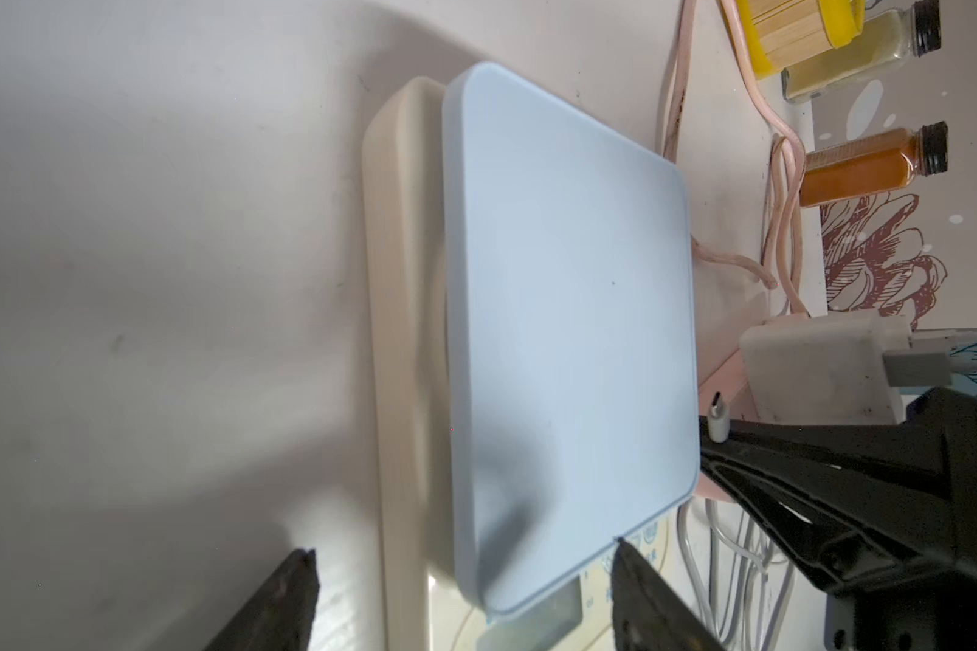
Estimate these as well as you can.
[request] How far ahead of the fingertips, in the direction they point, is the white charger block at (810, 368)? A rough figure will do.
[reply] approx. 0.12m
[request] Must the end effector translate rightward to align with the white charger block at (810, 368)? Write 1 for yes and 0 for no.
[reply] 1
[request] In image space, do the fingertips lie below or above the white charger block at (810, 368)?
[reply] below
